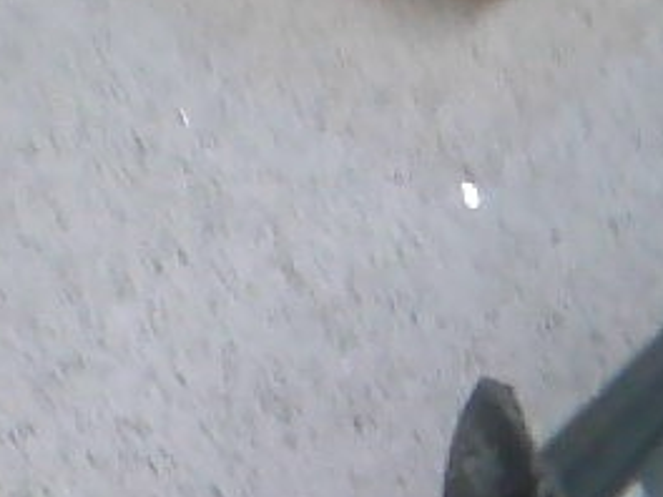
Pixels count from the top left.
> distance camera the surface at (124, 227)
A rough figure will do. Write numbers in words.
three hundred fifty-nine millimetres
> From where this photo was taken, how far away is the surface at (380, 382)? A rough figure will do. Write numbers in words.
three hundred twenty-eight millimetres
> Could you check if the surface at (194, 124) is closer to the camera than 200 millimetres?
no
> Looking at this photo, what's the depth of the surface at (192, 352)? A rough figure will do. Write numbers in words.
three hundred thirty-one millimetres
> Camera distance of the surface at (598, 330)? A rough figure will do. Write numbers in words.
three hundred forty-one millimetres
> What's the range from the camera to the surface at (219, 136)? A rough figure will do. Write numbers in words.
three hundred eighty-three millimetres
